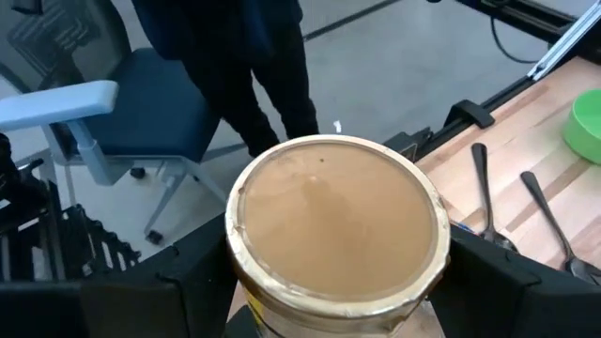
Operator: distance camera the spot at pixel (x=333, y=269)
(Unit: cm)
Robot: 7.1
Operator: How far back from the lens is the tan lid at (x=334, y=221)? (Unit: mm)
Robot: 81
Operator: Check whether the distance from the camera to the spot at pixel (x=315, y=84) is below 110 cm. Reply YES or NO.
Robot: NO
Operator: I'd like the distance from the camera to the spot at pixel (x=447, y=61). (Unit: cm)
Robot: 185.6
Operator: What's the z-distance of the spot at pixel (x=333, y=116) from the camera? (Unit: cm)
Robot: 165.8
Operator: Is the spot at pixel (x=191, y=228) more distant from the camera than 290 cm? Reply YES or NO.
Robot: NO
